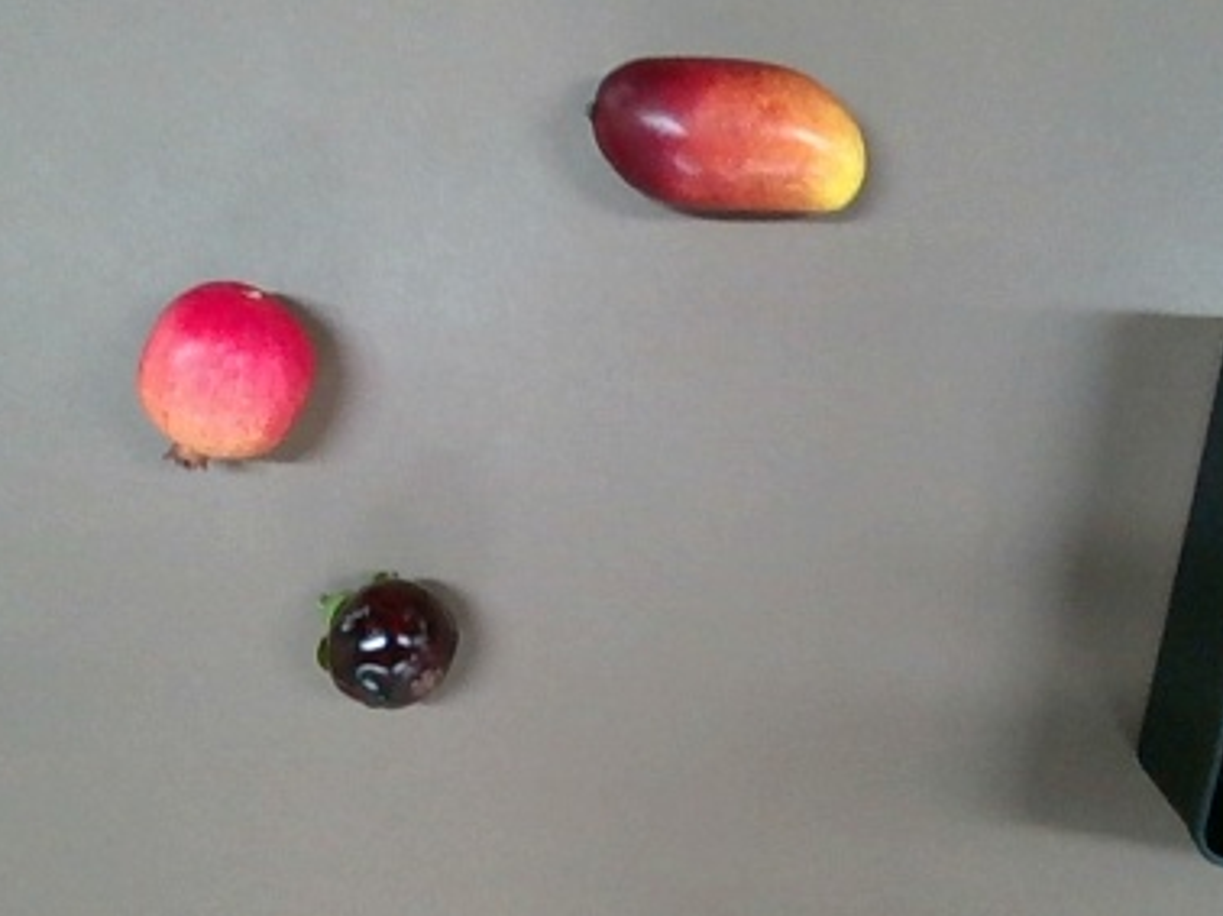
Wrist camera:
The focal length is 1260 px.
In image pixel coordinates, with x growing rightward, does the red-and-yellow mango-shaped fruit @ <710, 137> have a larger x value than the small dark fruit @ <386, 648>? yes
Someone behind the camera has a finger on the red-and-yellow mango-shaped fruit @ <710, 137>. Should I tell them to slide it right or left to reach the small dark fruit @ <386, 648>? left
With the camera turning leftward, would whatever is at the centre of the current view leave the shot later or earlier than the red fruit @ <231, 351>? earlier
